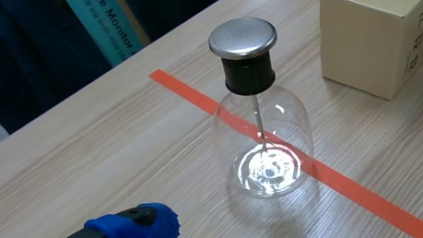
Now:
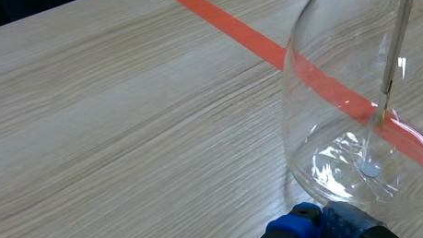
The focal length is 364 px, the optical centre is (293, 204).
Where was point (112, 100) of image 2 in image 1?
[127, 154]
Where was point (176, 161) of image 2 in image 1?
[170, 184]
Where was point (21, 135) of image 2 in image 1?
[81, 182]
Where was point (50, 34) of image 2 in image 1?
[77, 115]
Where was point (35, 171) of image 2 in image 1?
[96, 201]
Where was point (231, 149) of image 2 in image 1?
[198, 173]
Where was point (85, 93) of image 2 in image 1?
[110, 152]
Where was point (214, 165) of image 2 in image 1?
[190, 183]
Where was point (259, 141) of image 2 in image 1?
[212, 166]
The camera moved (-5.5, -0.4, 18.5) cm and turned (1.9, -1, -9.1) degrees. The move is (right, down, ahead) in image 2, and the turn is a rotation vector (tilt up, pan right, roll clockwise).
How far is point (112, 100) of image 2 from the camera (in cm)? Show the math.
In image 1: (127, 154)
Lens distortion: small
Without the rotation = (127, 154) rotated by (-1.9, 1, 9.1) degrees = (144, 142)
Disparity in y = 142 - 100 = 42 px
Pixels from centre = 142 - 204 = -62 px
Depth = (focal length × move down - pixels from centre × move ahead) / disparity = (364 × (-0.4) - (-62) × 18.5) / 42 = (-145.6 - (-1147)) / 42 = 1001.4 / 42 = 23.8 cm
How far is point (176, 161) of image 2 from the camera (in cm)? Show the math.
In image 1: (170, 184)
Lens distortion: small
Without the rotation = (170, 184) rotated by (-1.9, 1, 9.1) degrees = (181, 178)
Disparity in y = 178 - 161 = 17 px
Pixels from centre = 178 - 204 = -26 px
Depth = (focal length × move down - pixels from centre × move ahead) / disparity = (364 × (-0.4) - (-26) × 18.5) / 17 = (-145.6 - (-481)) / 17 = 335.4 / 17 = 19.7 cm
